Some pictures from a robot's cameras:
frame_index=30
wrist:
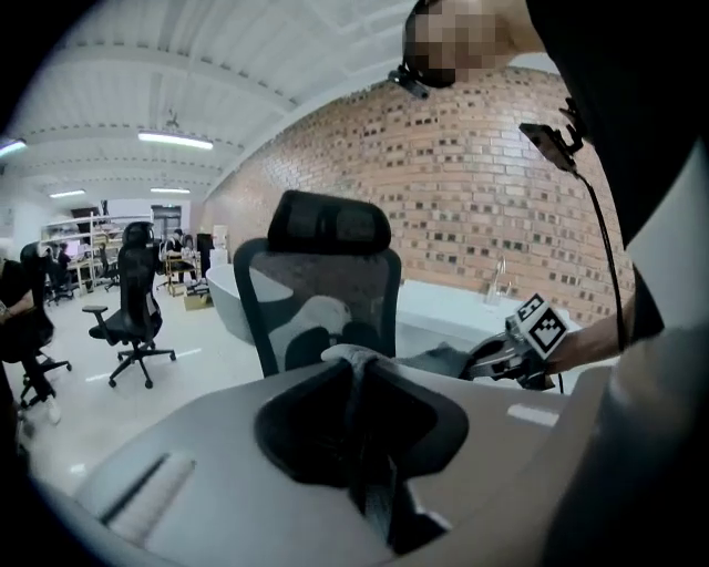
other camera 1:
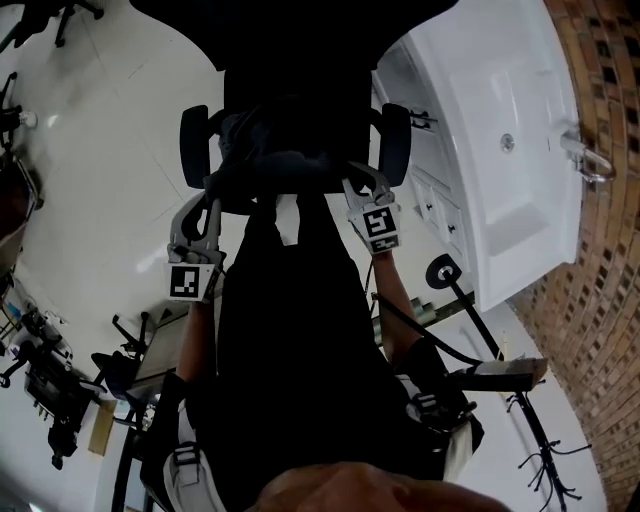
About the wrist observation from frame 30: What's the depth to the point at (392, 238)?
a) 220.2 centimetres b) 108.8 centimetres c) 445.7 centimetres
b) 108.8 centimetres
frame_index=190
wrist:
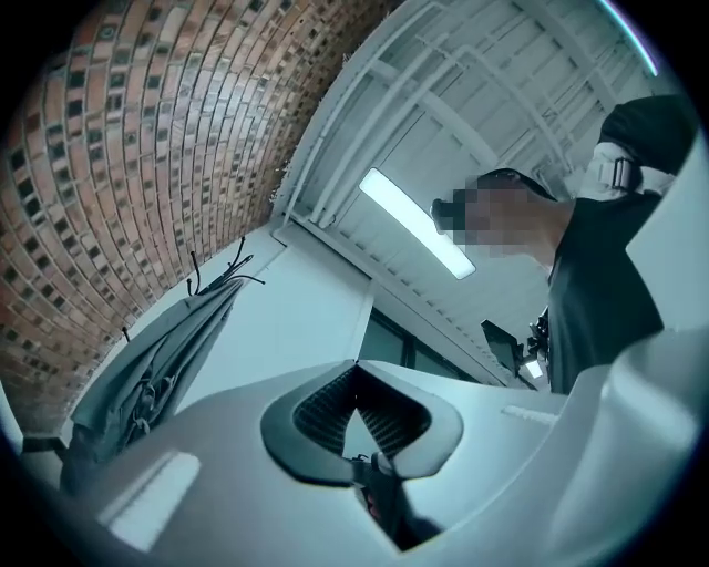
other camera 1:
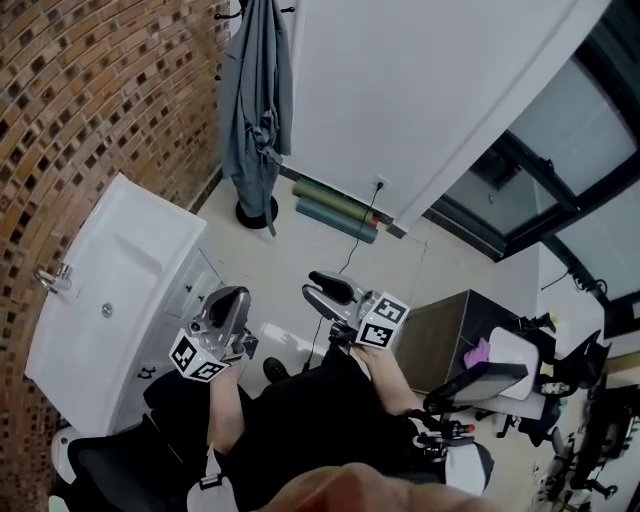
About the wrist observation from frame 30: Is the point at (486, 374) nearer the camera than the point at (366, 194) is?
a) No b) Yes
b) Yes
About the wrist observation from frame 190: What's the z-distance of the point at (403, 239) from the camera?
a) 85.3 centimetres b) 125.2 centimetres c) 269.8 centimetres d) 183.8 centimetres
d) 183.8 centimetres
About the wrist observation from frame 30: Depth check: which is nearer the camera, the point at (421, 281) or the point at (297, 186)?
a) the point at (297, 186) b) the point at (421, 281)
b) the point at (421, 281)
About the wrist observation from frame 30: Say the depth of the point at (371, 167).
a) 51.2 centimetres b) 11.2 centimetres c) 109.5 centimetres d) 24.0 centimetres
c) 109.5 centimetres
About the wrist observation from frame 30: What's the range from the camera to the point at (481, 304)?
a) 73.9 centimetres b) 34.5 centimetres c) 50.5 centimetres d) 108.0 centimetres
a) 73.9 centimetres
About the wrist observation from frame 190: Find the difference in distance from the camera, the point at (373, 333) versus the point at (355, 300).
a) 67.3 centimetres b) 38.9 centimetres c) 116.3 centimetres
b) 38.9 centimetres
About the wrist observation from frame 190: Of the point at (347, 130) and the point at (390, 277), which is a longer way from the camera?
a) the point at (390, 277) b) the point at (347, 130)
a) the point at (390, 277)
